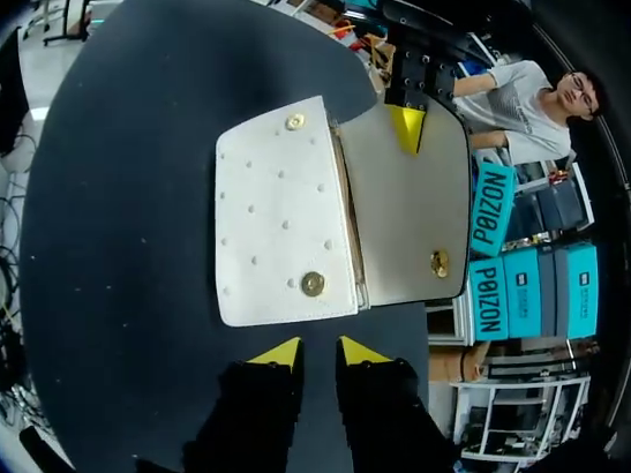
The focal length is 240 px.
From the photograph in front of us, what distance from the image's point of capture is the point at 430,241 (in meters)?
0.160

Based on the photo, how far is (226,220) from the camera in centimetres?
22.6

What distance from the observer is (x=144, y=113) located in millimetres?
217

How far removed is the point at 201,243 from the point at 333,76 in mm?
487

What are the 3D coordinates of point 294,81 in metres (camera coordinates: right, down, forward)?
(-0.040, -0.296, 0.396)

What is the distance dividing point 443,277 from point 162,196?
27.3 cm

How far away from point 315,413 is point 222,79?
51.1 cm

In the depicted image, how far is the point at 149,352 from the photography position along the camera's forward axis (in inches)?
7.06

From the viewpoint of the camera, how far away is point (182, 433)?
168 millimetres

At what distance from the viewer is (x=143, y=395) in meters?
0.159

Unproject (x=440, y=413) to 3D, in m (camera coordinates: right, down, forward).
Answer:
(1.457, 2.057, 2.013)

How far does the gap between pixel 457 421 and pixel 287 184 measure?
362.8 centimetres

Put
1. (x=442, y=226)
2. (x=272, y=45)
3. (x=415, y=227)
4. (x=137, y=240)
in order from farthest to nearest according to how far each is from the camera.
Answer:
(x=272, y=45) → (x=137, y=240) → (x=415, y=227) → (x=442, y=226)

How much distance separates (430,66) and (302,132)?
0.127 meters

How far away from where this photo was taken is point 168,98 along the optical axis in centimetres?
24.0

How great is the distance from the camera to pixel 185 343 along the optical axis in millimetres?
206

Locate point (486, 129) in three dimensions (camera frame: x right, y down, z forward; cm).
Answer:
(70.4, -45.4, 76.0)

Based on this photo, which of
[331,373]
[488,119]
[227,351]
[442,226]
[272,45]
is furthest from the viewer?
[488,119]

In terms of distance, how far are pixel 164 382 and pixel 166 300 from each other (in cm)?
8.7

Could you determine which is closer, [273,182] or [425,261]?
[425,261]

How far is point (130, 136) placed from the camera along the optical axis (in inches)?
8.05

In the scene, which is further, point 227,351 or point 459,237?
point 227,351

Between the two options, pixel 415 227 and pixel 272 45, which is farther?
pixel 272 45
